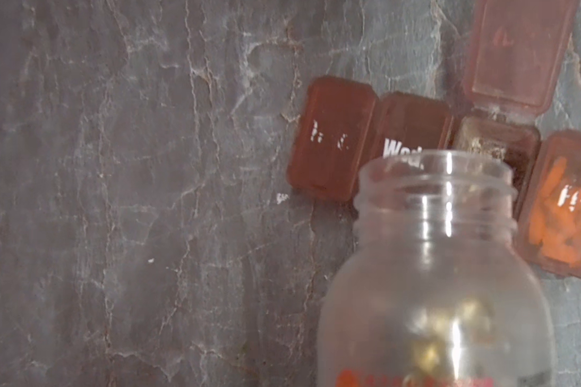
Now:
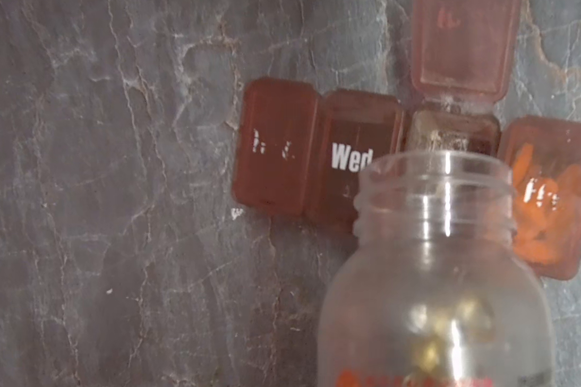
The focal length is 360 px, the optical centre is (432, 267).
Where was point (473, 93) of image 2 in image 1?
[519, 105]
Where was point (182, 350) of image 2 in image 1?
[213, 322]
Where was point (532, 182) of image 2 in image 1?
[567, 188]
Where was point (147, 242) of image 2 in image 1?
[193, 218]
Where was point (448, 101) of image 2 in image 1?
[495, 110]
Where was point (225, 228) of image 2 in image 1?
[269, 211]
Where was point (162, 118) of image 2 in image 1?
[222, 106]
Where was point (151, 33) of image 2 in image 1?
[222, 30]
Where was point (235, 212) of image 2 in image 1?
[280, 197]
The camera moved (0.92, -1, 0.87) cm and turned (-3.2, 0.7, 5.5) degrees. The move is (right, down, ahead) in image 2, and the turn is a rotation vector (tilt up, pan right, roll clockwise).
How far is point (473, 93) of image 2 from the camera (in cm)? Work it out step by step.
In image 1: (519, 105)
Lens distortion: small, but non-square pixels can throw off triangulation
Depth by eye ~ 10.1 cm
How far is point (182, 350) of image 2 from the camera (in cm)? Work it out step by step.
In image 1: (213, 322)
Lens distortion: small
Corrected for the turn = (213, 322) rotated by (3.2, -0.7, -5.5) degrees = (214, 323)
Shift in x = 214 - 182 = 32 px
Pixels from centre = 214 - 432 = -218 px
Depth = (focal length * move right - pixels from centre * move ahead) / shift = (360 * 0.92 - (-218) * 0.87) / 32 = (331.2 - (-189.66)) / 32 = 520.86 / 32 = 16.3 cm
